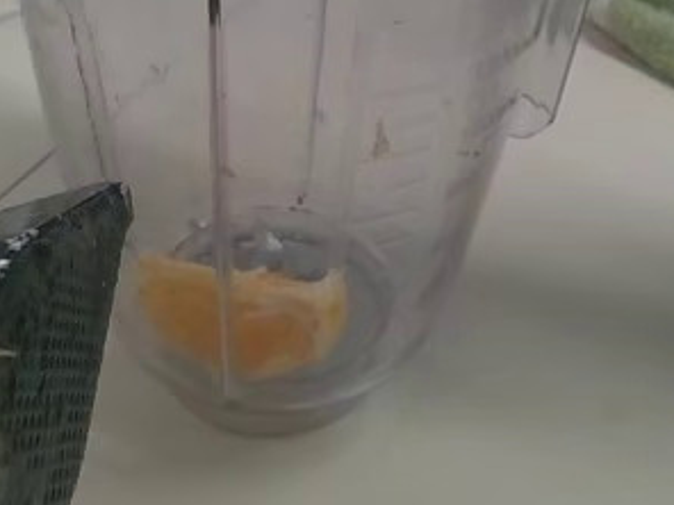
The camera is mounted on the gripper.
The picture puts the spot at pixel [267, 333] at a depth of 8.3 inches.
Between the spot at pixel [351, 417] and the spot at pixel [105, 294], the one lying at greater depth is the spot at pixel [351, 417].
The distance of the spot at pixel [267, 333] from the spot at pixel [650, 83] is about 11.6 inches.
Given the spot at pixel [650, 83] and the spot at pixel [76, 253], the farther one from the lens is the spot at pixel [650, 83].
The range from the camera to the spot at pixel [656, 60] is 17.1 inches.
From the lens, the spot at pixel [89, 335] is about 3.5 inches away.
